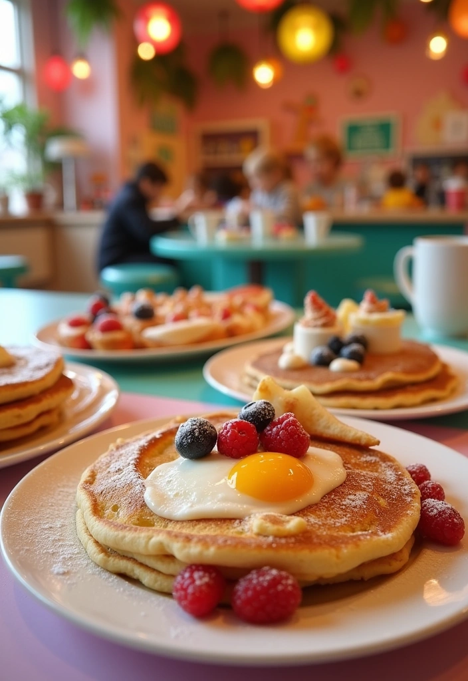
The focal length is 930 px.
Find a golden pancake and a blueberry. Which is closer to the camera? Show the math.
Golden pancake: pixel (234, 543), depth ~ 33.3 cm
Blueberry: pixel (196, 438), depth ~ 38.1 cm
Comparison: 33.3 < 38.1
Closer: golden pancake
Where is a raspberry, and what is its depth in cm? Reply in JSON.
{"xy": [266, 596], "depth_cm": 31.6}
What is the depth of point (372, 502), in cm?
37.1
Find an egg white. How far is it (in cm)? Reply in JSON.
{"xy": [223, 500], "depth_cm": 36.0}
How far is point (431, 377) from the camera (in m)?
0.556
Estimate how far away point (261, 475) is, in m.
0.364
